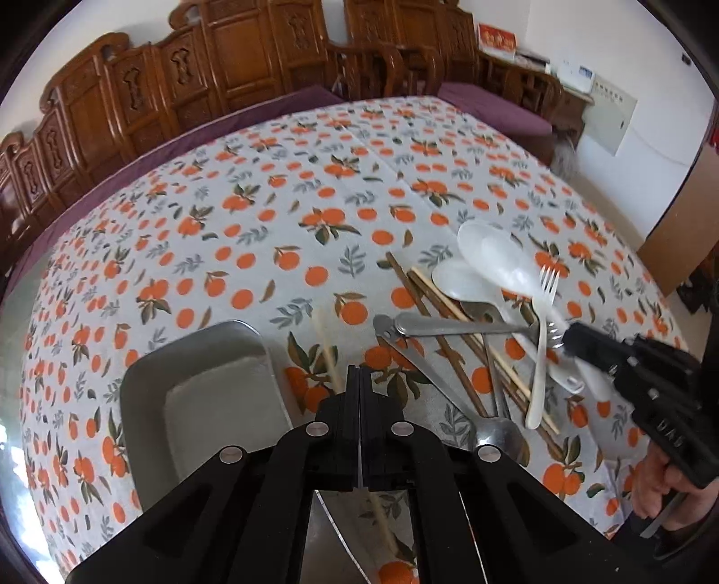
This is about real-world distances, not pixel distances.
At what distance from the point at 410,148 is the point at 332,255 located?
9.54 inches

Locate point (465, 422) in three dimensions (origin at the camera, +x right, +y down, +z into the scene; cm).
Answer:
(7.6, 8.4, 17.6)

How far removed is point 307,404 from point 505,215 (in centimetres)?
29.6

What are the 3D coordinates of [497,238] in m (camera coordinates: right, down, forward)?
(0.088, -0.043, 0.156)

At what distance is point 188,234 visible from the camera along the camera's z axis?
0.28 meters

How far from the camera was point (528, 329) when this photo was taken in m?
0.21

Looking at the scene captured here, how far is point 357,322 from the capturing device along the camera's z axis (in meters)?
0.22

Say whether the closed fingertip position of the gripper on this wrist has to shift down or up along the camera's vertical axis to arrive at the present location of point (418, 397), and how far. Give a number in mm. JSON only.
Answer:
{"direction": "down", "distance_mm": 31}

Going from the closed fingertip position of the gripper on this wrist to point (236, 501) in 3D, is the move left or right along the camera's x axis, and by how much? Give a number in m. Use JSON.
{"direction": "left", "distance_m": 0.031}

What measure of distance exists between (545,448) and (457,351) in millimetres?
113

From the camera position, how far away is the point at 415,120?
431mm

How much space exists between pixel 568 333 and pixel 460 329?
91 mm

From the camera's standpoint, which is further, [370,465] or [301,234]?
[301,234]

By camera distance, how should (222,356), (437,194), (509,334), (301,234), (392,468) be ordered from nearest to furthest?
(392,468) → (222,356) → (509,334) → (301,234) → (437,194)

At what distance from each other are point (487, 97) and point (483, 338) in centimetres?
120.4

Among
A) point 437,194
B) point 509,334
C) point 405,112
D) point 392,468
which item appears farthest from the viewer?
point 405,112

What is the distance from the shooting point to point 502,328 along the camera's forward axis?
0.692 feet

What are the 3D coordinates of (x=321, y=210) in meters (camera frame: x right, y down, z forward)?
(-0.042, -0.104, 0.289)

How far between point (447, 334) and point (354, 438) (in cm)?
15.2

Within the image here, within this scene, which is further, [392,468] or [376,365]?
[376,365]

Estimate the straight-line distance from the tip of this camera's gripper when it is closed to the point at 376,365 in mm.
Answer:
73

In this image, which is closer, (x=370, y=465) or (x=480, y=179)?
(x=370, y=465)

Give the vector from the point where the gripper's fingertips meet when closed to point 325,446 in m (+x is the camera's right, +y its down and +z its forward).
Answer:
(-0.010, 0.008, -0.054)

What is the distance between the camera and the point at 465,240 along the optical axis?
0.539ft

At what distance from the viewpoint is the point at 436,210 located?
0.29 metres

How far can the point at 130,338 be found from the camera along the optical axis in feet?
0.70

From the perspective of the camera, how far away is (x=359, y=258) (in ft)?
0.83
